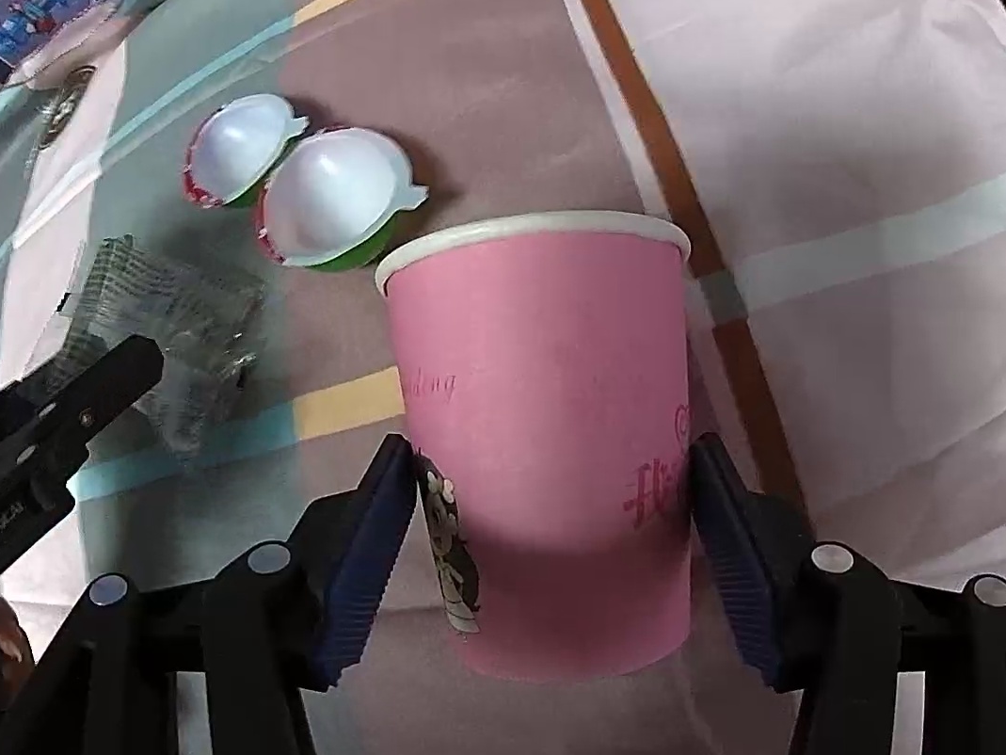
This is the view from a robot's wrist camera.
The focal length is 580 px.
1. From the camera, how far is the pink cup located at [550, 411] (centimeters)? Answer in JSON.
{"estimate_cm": 9.4}
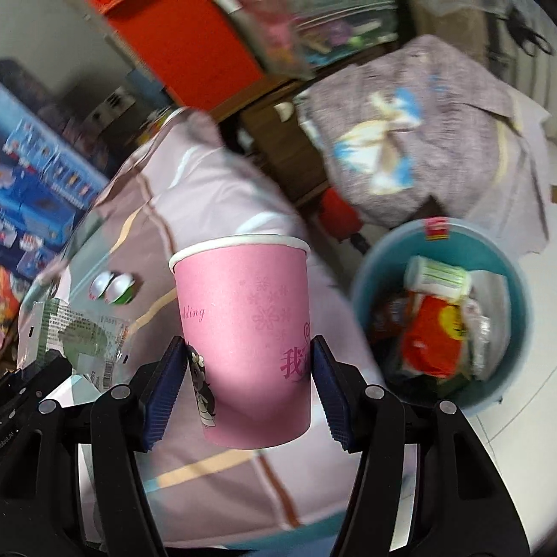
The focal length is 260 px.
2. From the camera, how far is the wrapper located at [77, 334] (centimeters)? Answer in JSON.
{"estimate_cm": 19.0}
